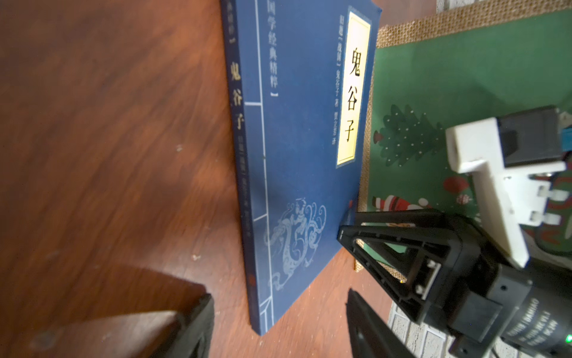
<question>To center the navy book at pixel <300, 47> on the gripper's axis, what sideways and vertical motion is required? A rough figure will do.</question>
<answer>right: 1 cm, then up: 10 cm</answer>
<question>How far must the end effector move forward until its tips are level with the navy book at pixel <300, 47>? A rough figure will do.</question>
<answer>6 cm</answer>
